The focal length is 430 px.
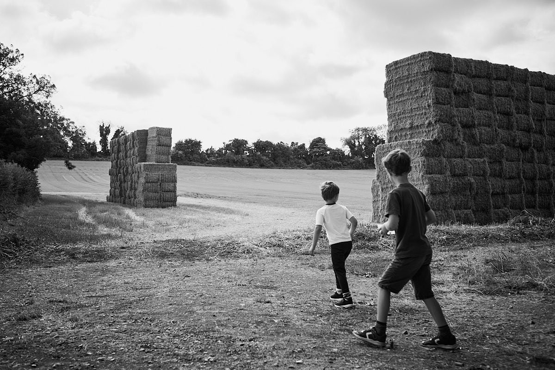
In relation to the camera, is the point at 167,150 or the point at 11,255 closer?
the point at 11,255

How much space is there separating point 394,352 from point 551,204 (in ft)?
39.4

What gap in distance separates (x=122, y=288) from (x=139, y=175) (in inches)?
605

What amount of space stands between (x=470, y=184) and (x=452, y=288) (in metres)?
6.36

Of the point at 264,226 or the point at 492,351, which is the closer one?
the point at 492,351

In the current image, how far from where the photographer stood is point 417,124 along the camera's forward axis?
38.1 feet

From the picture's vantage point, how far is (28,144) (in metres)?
22.4

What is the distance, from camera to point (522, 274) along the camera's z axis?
615cm

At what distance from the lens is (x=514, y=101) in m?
12.8

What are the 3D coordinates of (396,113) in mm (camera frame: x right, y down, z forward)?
(3349, -2009, 12156)

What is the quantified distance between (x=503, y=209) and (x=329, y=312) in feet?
30.8

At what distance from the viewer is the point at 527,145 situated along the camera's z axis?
12.9 metres

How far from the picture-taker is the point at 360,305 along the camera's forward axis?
16.8 ft

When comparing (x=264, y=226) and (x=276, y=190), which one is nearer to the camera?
(x=264, y=226)

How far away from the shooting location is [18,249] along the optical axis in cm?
817

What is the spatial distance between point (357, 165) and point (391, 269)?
2170 inches

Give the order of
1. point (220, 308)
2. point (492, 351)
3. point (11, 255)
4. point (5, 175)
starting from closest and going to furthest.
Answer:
point (492, 351)
point (220, 308)
point (11, 255)
point (5, 175)

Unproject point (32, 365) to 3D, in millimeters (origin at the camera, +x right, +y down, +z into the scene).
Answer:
(-1887, 1385, 3324)

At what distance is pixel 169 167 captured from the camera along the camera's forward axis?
20.5 m

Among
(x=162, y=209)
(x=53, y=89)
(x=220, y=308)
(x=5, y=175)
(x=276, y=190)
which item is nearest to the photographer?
(x=220, y=308)

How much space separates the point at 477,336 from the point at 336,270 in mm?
1692

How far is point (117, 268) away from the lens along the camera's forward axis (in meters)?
7.19

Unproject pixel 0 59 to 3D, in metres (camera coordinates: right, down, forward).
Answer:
(-15.09, -6.81, 23.53)
